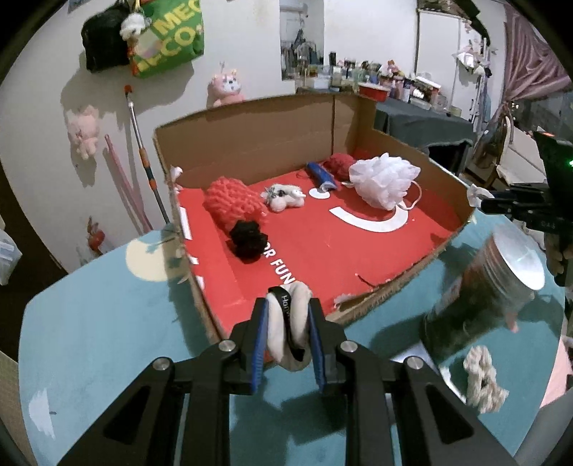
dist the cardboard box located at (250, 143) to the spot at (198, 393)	31.7 cm
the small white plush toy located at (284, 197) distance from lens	30.0 cm
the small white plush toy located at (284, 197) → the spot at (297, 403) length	24.5 cm
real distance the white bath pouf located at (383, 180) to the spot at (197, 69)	108.2 cm
